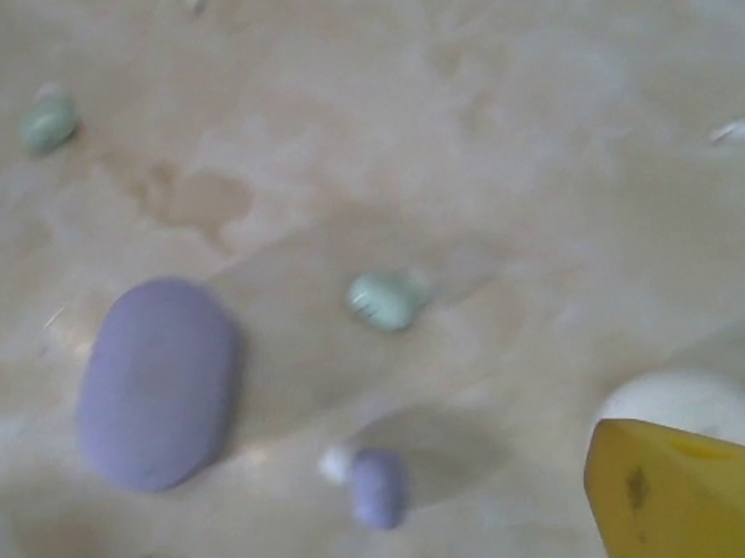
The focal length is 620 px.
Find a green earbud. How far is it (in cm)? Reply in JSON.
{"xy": [383, 299], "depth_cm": 18.9}
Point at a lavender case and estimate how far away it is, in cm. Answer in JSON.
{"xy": [160, 381], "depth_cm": 17.6}
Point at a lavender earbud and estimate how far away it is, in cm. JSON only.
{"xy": [375, 489], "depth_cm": 16.9}
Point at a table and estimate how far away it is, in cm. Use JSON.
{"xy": [494, 37], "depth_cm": 24.1}
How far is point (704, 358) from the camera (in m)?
0.191
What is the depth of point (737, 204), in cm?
21.0
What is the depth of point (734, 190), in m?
0.213
